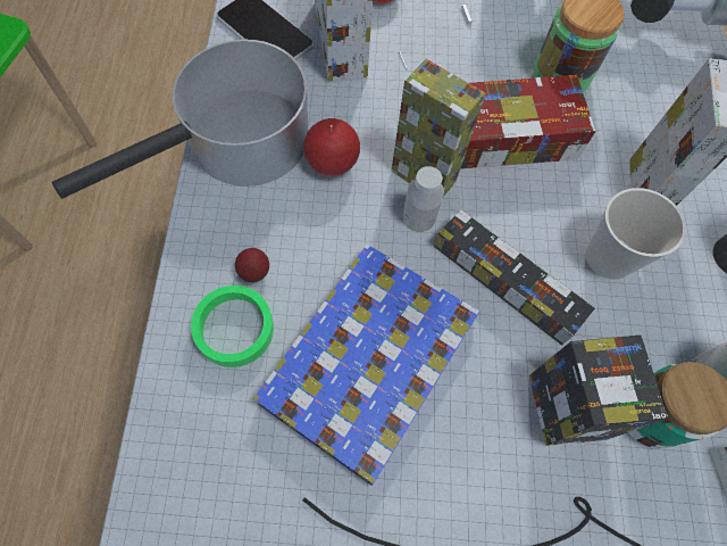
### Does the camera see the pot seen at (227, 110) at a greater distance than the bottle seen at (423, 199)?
yes

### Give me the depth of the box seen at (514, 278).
roughly 696 mm

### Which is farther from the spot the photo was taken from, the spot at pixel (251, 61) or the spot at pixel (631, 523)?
the spot at pixel (251, 61)

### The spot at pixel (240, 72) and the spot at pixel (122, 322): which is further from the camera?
the spot at pixel (122, 322)

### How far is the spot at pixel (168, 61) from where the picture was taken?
roughly 1911 mm

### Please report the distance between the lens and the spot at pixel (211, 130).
roughly 810 mm

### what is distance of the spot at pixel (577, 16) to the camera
roughly 757 mm

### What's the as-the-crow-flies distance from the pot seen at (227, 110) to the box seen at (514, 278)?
roughly 460 mm

